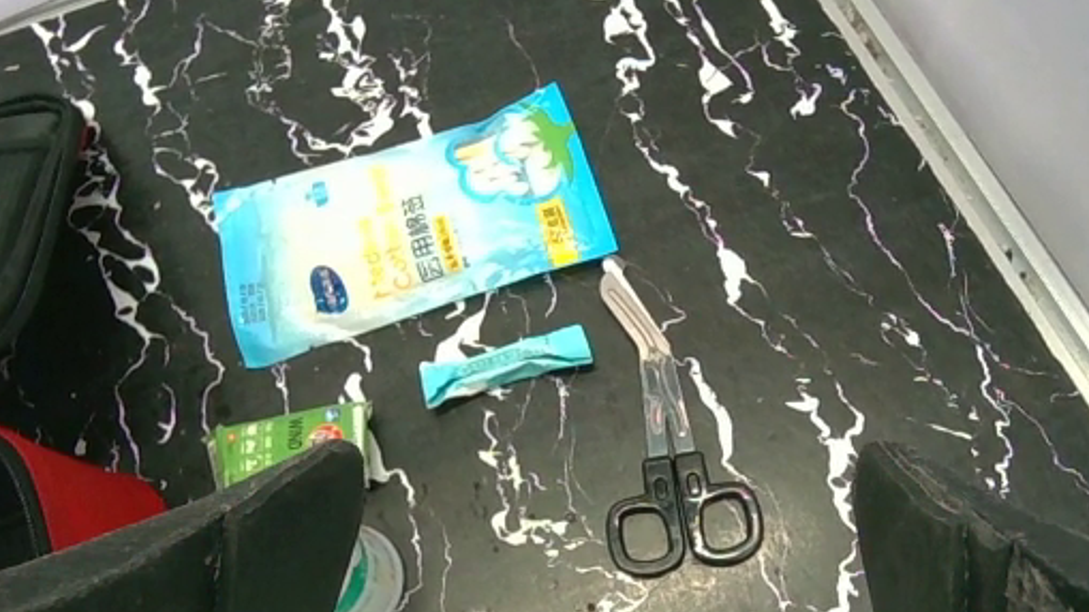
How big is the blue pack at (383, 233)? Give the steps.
Real size ≈ 17.6 cm
Endpoints: (226, 285), (588, 167)
Size in pixels = √((588 − 226)² + (285 − 167)²) = 381 px
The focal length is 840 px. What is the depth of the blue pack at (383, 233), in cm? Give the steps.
Distance = focal length × real size ÷ size in pixels = 840 × 17.6 ÷ 381 = 38.8 cm
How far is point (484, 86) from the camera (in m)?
0.430
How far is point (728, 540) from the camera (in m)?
0.340
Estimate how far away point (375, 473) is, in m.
0.357
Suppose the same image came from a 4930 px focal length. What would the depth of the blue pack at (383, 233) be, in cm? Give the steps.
Distance = focal length × real size ÷ size in pixels = 4930 × 17.6 ÷ 381 = 227.7 cm
